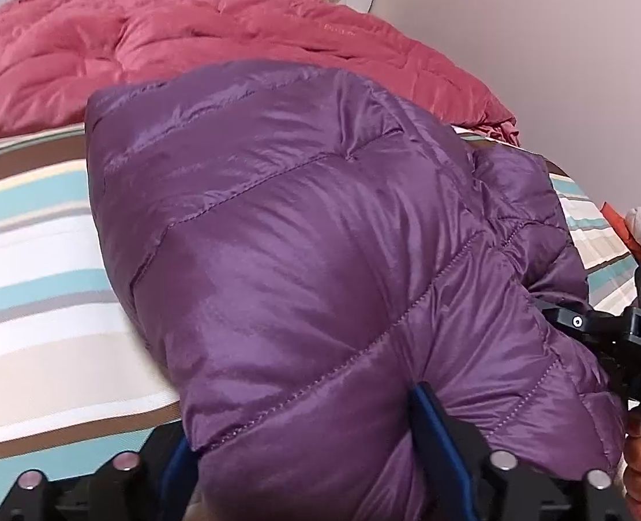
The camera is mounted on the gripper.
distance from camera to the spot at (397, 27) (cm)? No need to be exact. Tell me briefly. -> The spot at (397, 27) has a depth from the camera of 186 centimetres.
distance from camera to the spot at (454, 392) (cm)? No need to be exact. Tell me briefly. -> The spot at (454, 392) has a depth from the camera of 11 centimetres.
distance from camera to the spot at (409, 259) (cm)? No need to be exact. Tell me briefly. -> The spot at (409, 259) has a depth from the camera of 12 centimetres.
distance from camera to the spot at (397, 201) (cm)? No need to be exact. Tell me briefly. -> The spot at (397, 201) has a depth from the camera of 13 centimetres.
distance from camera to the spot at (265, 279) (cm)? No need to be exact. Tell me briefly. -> The spot at (265, 279) has a depth from the camera of 10 centimetres.
